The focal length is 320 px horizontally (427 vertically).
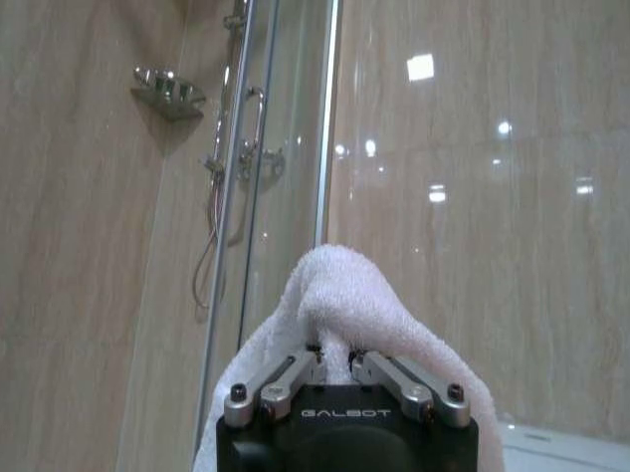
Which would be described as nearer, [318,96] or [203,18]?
[318,96]

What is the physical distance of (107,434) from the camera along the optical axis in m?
1.328

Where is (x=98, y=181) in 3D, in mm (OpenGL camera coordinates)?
(-881, 165, -1320)

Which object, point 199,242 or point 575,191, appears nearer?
point 575,191

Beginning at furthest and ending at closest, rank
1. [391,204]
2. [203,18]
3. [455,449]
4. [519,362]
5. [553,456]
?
[203,18] > [391,204] > [519,362] > [553,456] > [455,449]

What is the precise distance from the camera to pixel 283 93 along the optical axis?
1.275m

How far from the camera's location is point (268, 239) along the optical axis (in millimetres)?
1260

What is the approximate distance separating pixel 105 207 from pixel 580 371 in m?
1.666

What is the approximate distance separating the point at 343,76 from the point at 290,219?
1.546ft

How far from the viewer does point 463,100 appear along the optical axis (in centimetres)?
106.5

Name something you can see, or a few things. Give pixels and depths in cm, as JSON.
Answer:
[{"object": "towel", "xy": [340, 308], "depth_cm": 18.0}]

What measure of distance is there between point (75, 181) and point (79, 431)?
71.8 cm

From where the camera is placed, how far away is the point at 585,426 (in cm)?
77.7

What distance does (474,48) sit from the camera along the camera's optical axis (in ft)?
3.538

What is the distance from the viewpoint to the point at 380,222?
110.4cm

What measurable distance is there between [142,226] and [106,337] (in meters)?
0.385

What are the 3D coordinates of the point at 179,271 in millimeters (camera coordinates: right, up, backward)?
(-591, -116, -1416)

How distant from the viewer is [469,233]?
98.1 cm
